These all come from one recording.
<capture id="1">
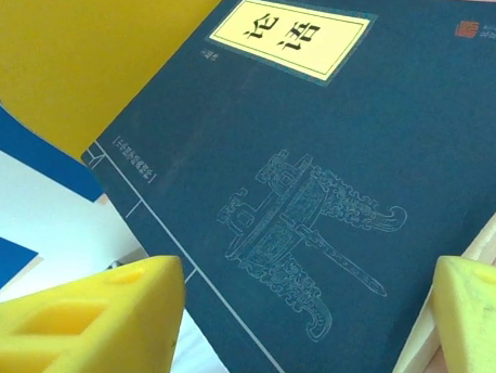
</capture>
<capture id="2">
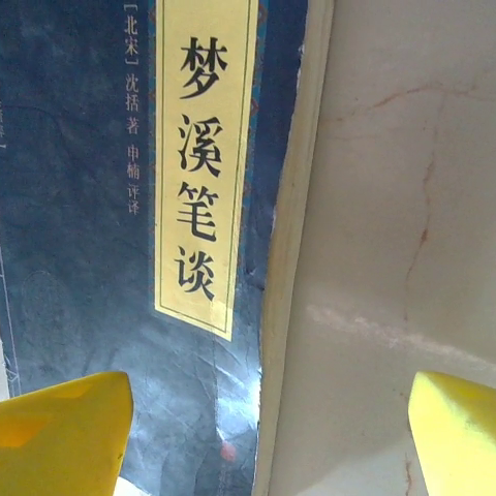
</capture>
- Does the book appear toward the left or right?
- Left.
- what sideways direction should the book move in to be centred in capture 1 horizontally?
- Left.
